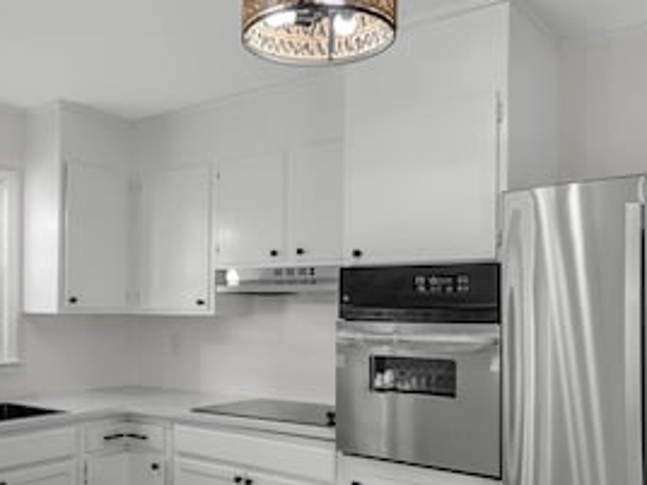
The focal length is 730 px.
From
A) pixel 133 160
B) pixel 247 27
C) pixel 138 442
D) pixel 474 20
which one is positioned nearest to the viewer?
pixel 247 27

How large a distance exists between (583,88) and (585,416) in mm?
1337

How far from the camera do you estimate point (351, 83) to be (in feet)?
9.16

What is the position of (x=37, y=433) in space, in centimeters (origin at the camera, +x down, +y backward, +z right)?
(79, -285, -119)

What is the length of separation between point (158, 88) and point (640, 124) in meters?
1.97

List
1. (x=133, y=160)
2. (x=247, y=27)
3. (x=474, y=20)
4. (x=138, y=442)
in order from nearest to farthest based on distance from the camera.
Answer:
1. (x=247, y=27)
2. (x=474, y=20)
3. (x=138, y=442)
4. (x=133, y=160)

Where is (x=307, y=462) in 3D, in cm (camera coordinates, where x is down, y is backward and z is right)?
(84, -274, -7)

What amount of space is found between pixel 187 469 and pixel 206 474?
0.37 feet

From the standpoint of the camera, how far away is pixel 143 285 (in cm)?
375

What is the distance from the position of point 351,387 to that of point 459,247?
0.62 m

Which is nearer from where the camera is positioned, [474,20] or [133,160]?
[474,20]

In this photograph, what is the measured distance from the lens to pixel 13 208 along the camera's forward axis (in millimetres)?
3509

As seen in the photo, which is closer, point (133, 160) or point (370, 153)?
point (370, 153)

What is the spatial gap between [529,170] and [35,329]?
8.06 ft

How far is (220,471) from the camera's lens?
117 inches

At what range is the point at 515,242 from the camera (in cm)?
230

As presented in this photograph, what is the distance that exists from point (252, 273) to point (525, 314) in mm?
1439

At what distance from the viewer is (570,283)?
219 centimetres

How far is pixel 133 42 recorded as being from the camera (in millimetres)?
2739

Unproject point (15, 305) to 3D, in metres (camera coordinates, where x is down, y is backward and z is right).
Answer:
(0.32, -3.48, -1.55)

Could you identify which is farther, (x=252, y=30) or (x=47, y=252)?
(x=47, y=252)

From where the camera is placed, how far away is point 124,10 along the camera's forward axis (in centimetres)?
244

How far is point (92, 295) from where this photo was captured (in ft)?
11.6
